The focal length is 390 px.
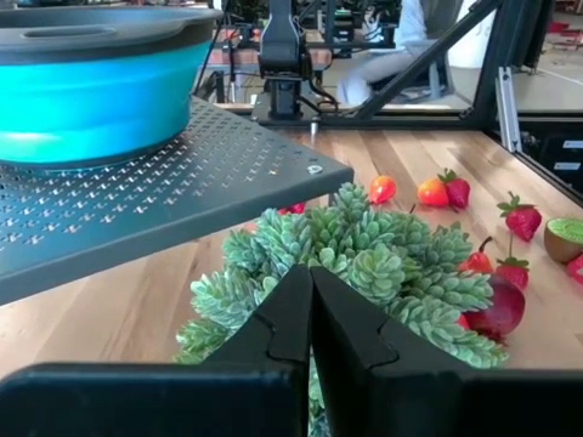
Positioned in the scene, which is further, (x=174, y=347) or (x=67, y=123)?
(x=174, y=347)

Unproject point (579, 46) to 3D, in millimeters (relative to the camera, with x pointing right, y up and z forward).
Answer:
(3011, 1797, 4248)

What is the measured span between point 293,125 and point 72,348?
1.931ft

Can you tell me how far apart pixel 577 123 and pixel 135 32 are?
914 mm

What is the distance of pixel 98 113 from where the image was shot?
0.711ft

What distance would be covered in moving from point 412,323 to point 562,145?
874 millimetres

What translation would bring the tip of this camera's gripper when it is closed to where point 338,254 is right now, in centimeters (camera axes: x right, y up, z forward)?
(1.7, 0.3, 7.5)

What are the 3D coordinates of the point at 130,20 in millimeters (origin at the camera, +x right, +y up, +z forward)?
(-136, 167, 324)

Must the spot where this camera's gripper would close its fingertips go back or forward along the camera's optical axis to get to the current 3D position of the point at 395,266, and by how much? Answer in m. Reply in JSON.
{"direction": "forward", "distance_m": 0.038}

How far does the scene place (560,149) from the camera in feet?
2.752

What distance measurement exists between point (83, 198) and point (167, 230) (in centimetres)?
6.3

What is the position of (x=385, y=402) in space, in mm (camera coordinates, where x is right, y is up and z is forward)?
(13, -25, 54)

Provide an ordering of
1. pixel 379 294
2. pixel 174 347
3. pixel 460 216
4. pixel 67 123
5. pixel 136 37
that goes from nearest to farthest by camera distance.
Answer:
pixel 379 294
pixel 136 37
pixel 67 123
pixel 174 347
pixel 460 216

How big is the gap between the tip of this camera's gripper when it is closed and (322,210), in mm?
93

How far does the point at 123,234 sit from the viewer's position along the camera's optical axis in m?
0.184

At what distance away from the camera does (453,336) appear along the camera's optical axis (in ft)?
0.492

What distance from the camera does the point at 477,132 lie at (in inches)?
31.52

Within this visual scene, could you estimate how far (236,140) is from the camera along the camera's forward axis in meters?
0.300

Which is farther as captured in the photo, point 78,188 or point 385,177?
point 385,177

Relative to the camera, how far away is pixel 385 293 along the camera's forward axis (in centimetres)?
15.3

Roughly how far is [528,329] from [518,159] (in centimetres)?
43.6

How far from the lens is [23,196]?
21.6cm

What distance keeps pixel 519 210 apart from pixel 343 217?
351mm

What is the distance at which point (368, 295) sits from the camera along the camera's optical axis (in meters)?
0.155

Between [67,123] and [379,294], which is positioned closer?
[379,294]

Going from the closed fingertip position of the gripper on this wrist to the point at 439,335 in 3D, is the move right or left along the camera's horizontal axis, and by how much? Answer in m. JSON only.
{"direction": "right", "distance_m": 0.050}

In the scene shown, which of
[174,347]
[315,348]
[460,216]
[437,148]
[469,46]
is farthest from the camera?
[469,46]
